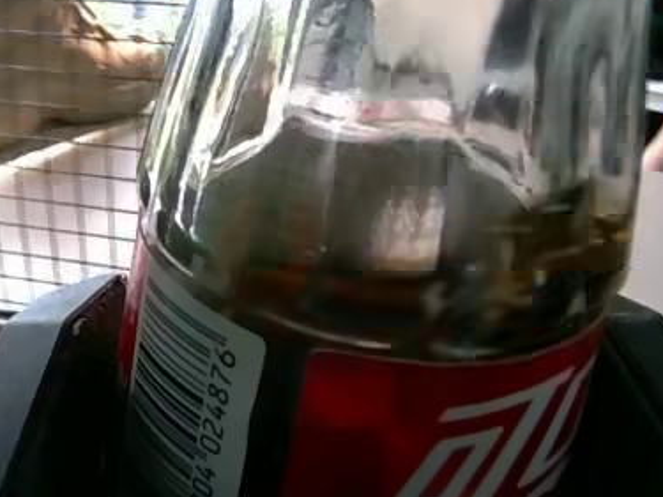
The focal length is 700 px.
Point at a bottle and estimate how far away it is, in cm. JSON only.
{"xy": [290, 458], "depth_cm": 5.9}
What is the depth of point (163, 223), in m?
0.065
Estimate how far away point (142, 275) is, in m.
0.068
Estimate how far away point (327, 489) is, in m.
0.059
